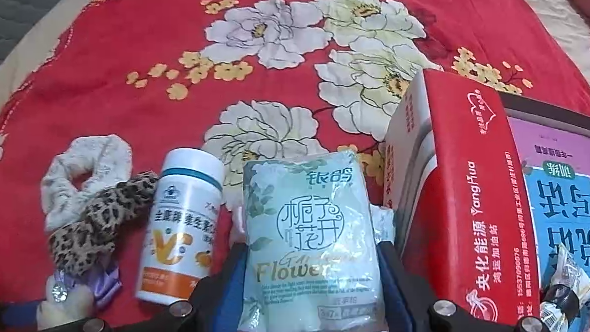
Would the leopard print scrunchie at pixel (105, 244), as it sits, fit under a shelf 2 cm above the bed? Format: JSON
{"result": false}

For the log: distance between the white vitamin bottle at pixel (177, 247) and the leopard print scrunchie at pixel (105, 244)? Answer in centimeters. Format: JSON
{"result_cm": 5.8}

